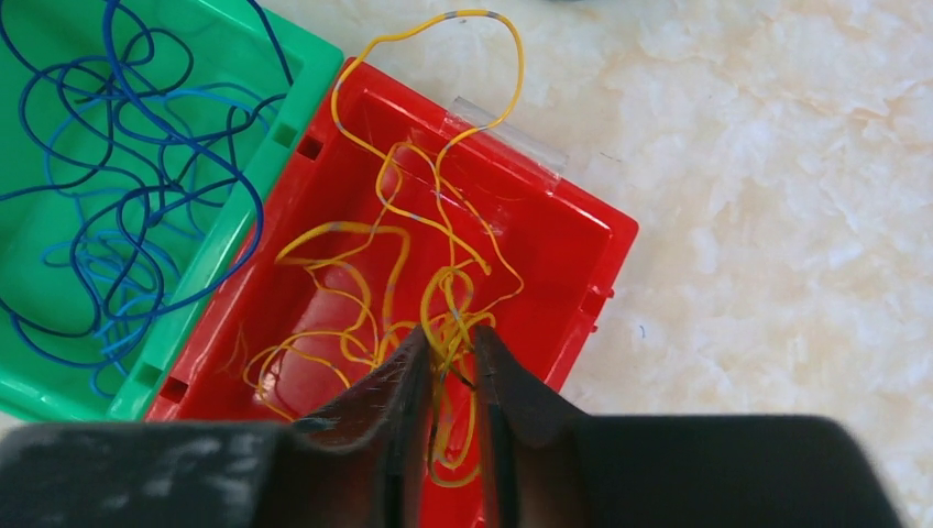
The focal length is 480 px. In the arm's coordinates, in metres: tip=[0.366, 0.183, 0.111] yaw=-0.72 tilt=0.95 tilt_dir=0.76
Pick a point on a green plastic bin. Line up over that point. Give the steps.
Green plastic bin: at (53, 26)
Spot straight below the gripper: (433, 322)
Error right in the image ≈ -0.148 m
Error up in the image ≈ 0.112 m
Image right, in the arm's axes = (cos(yaw), sin(yaw)) = (cos(-0.72), sin(-0.72)) = (0.752, -0.659)
Image up, in the arm's axes = (-sin(yaw), cos(yaw)) = (0.659, 0.752)
Move = error right · image right + error up · image up = -0.148 · (0.752, -0.659) + 0.112 · (0.659, 0.752) = (-0.037, 0.182) m
Goal = tip + move = (0.366, 0.183) + (-0.037, 0.182) = (0.329, 0.365) m
Length of the move = √((-0.037)² + 0.182²) = 0.186 m
Lined up before moving (within 0.02 m)? 0.186 ≥ 0.02, so no
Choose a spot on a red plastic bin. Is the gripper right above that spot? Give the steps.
Red plastic bin: at (564, 237)
Spot straight below the gripper: (433, 322)
Error right in the image ≈ 0.046 m
Error up in the image ≈ 0.035 m
Image right, in the arm's axes = (cos(yaw), sin(yaw)) = (cos(-0.72), sin(-0.72)) = (0.752, -0.659)
Image up, in the arm's axes = (-sin(yaw), cos(yaw)) = (0.659, 0.752)
Move = error right · image right + error up · image up = 0.046 · (0.752, -0.659) + 0.035 · (0.659, 0.752) = (0.058, -0.004) m
Goal = tip + move = (0.366, 0.183) + (0.058, -0.004) = (0.424, 0.179) m
Length of the move = √(0.058² + (-0.004)²) = 0.058 m
Lined up (within 0.02 m)? 0.058 ≥ 0.02, so no
